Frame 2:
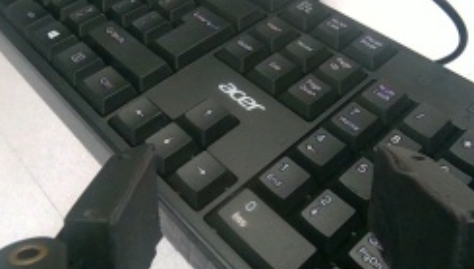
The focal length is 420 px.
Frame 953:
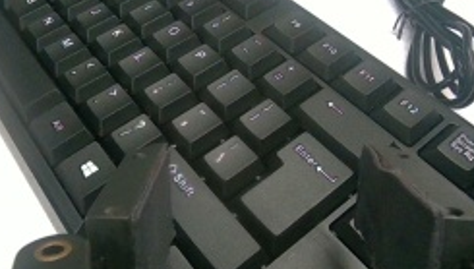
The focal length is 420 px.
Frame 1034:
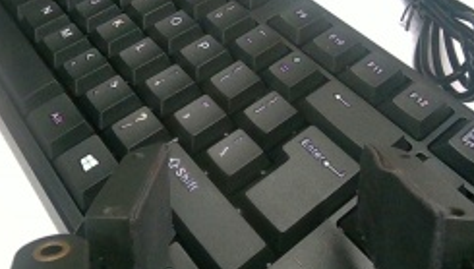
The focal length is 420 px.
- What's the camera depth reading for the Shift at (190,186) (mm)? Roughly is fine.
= 125
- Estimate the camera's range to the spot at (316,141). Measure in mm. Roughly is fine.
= 133
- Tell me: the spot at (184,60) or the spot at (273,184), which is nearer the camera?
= spot at (273,184)
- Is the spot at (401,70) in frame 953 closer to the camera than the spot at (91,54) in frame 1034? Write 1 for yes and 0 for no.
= 0
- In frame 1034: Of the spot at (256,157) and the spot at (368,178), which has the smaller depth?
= spot at (368,178)
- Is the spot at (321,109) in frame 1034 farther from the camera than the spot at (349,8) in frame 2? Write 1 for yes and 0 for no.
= 0
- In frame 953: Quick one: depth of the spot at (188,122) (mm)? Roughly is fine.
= 145
